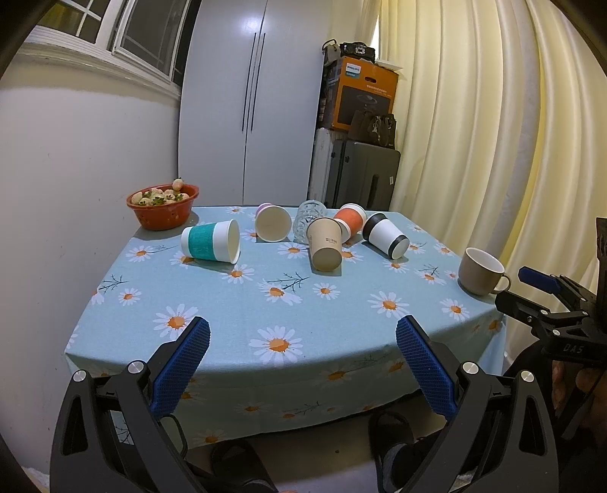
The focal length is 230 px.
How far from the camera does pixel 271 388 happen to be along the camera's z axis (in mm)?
248

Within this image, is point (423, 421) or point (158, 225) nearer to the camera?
point (158, 225)

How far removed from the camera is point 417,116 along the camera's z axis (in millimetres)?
1109

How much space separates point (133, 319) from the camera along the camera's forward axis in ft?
0.79

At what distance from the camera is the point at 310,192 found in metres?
1.82

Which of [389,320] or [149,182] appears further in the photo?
[149,182]

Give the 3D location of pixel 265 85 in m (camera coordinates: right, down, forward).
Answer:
(-0.273, -1.185, 1.324)

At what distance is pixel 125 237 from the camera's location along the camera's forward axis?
80.5 centimetres

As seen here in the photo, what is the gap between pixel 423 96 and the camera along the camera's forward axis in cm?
102.3

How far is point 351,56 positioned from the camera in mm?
1096

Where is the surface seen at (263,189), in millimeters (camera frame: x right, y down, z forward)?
(-317, -489, 1728)

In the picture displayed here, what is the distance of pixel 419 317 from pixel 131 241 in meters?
0.57

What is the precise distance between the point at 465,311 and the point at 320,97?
1.72 metres

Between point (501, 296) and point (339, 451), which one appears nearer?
point (501, 296)

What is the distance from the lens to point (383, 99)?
50.60 inches

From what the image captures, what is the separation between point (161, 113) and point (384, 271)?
144.0 cm

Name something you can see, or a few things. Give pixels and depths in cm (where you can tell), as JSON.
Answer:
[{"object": "daisy-print tablecloth", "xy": [242, 303], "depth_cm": 31.0}, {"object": "red perforated bowl", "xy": [162, 206], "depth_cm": 40.8}, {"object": "cut-glass tumbler", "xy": [309, 220]}]

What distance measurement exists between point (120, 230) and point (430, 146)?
5.188ft
